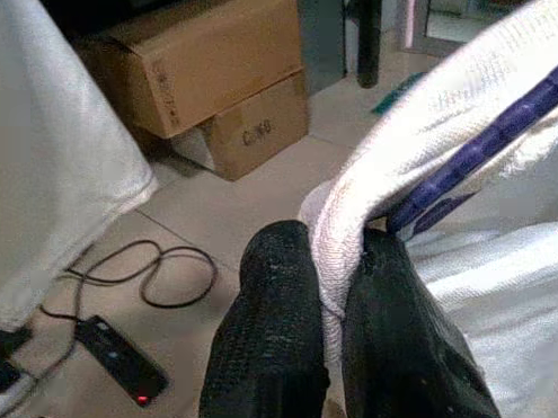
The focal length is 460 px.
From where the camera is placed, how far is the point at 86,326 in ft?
3.026

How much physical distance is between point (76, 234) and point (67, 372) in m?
0.531

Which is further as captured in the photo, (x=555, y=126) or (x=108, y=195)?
(x=108, y=195)

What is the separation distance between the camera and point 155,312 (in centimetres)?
96.6

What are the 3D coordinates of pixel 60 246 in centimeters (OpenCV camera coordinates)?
(-23.2, 4.0, 48.6)

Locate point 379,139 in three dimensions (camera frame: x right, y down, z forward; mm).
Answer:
(17, -12, 76)

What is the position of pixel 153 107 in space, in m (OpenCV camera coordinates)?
(-0.283, -0.228, 1.041)

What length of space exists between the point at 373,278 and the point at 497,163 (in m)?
0.028

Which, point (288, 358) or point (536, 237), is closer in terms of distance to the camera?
point (288, 358)

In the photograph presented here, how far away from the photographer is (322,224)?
0.076 meters

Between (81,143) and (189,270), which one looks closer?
(81,143)

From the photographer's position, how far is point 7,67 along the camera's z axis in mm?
392

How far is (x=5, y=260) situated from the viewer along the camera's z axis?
0.433 meters

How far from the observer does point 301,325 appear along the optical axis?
64 mm

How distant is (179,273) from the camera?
3.424 feet

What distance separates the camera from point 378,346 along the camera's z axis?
0.062 meters

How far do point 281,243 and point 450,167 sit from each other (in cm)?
3.0

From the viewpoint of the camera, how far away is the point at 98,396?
0.845 metres

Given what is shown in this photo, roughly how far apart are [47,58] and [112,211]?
0.156 m

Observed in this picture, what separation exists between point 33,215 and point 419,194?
460mm

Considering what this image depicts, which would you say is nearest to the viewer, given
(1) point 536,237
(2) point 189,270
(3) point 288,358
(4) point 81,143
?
(3) point 288,358

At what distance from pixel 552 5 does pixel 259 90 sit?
3.858 feet

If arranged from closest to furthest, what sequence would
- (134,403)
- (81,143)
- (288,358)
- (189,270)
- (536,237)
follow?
(288,358)
(536,237)
(81,143)
(134,403)
(189,270)
